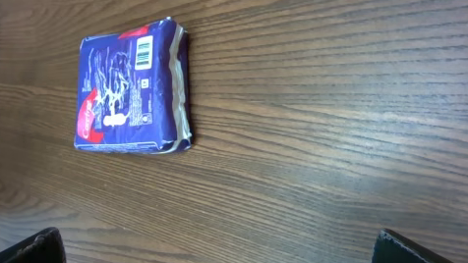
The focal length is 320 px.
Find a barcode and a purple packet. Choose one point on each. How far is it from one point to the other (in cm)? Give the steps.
Barcode: pixel (146, 41), depth: about 30.9 cm
Purple packet: pixel (133, 95), depth: about 30.9 cm
Difference across the image: about 5.4 cm
Depth difference = 30.9 - 30.9 = 0.0 cm
Distance = sqrt(difference across the image^2 + depth difference^2) = sqrt(5.4^2 + 0.0^2) = 5.4 cm
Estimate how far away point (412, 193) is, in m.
0.244
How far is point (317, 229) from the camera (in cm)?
27.5
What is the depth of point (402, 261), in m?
0.080
